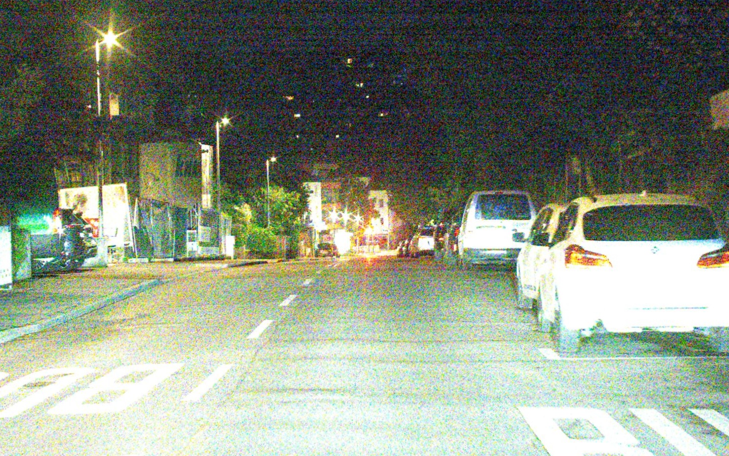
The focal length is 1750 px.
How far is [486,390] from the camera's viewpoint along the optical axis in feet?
44.2

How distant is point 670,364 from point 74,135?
21.9m

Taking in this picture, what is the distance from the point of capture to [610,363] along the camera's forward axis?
15741 mm

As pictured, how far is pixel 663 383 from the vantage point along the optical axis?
1421 centimetres

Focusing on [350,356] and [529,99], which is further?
[529,99]

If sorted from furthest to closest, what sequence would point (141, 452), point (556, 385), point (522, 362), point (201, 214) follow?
point (201, 214), point (522, 362), point (556, 385), point (141, 452)

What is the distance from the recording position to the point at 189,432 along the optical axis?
11.3m

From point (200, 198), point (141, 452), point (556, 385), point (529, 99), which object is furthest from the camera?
point (200, 198)

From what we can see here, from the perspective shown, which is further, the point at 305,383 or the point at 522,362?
the point at 522,362

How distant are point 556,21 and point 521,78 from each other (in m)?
3.71

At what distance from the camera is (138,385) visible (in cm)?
1454

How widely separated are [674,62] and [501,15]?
7.01 meters

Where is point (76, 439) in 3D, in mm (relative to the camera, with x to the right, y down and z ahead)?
(-1862, 1357, 11271)

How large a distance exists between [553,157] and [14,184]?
27.7 meters

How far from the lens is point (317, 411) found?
1214cm

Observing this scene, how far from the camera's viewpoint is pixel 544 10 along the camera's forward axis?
45.8 m

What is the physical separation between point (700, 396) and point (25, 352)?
8.10m

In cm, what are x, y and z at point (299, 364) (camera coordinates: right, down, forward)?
(-59, 123, 1585)

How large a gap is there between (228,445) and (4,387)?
4805 millimetres

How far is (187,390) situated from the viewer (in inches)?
544

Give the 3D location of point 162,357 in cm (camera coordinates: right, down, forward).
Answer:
(-199, 127, 1719)

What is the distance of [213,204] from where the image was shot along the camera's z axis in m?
70.2

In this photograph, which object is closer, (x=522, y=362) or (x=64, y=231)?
(x=522, y=362)
